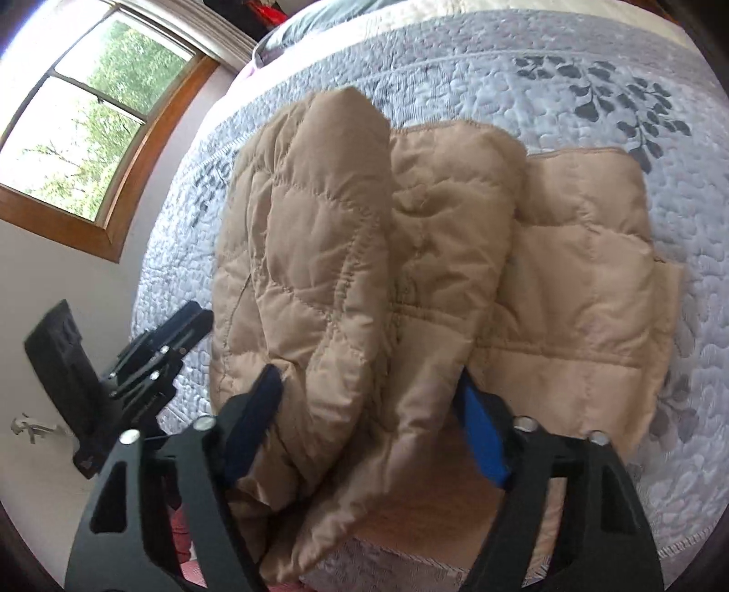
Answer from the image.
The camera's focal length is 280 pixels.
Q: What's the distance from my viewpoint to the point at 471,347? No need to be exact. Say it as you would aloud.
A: one hundred millimetres
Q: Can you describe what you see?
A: My black gripper is reaching over a tan quilted garment that's bunched and folded on a grey patterned bedspread, with a wood-framed window off to the left.
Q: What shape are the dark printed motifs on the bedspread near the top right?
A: They are shaped like leafy sprigs, with small rounded leaves along curving stems.
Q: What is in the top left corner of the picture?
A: It's a window with a brown frame, with green trees visible outside.
